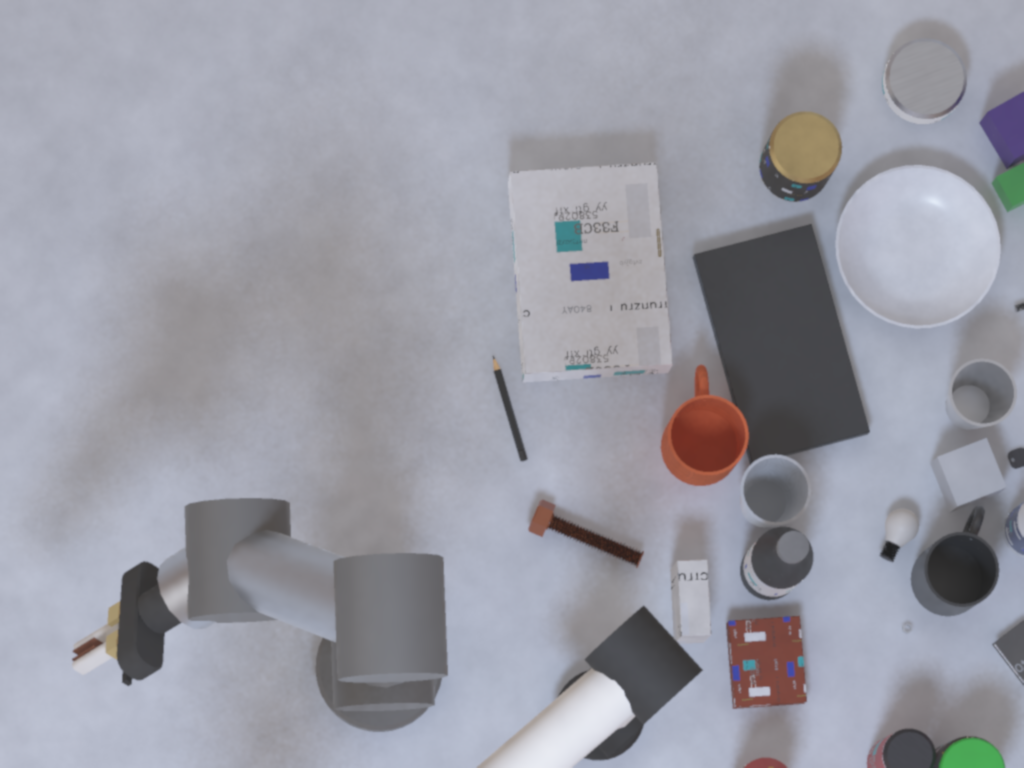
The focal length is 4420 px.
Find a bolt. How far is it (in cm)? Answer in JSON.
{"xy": [580, 534], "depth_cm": 448.1}
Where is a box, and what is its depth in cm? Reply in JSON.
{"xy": [781, 343], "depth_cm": 451.8}
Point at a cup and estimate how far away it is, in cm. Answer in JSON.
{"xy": [980, 394], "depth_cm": 453.9}
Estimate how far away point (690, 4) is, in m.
4.589
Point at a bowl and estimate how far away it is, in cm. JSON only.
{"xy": [918, 246], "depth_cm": 455.8}
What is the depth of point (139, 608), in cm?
415.1
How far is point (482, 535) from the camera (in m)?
4.498
